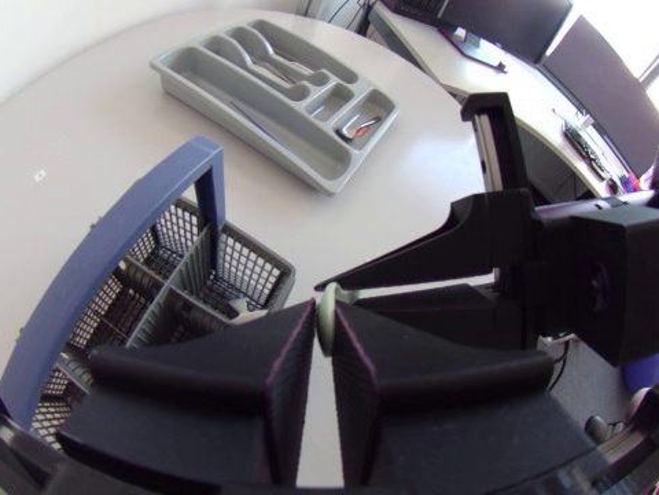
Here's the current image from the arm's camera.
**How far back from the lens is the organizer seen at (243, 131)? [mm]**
I'd estimate 390 mm.

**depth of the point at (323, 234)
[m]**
Close to 0.391 m.

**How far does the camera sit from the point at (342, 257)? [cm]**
Roughly 38.5 cm from the viewpoint.

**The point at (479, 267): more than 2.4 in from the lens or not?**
yes

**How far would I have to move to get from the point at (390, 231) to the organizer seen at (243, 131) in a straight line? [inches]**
Around 9.7 in.

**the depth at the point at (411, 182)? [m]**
Looks like 0.491 m.

